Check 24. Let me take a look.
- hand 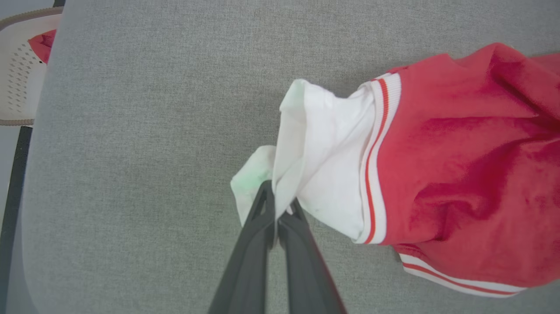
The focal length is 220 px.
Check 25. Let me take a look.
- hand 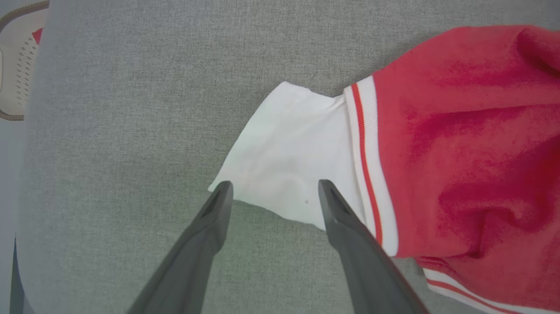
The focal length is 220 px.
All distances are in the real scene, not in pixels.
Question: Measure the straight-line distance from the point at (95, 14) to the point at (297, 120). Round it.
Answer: 0.19 metres

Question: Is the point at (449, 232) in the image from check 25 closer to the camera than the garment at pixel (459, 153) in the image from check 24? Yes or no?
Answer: yes

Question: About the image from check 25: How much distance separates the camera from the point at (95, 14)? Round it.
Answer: 0.17 metres

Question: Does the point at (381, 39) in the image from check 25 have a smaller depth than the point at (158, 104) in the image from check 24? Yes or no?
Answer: yes

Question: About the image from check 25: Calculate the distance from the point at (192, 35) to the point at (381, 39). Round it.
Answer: 0.15 metres

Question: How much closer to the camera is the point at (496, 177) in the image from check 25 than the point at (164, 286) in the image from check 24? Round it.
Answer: 0.03 metres

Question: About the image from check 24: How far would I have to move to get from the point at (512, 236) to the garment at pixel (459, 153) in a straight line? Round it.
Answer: 0.06 metres

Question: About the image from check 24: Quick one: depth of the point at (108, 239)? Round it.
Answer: 0.17 metres

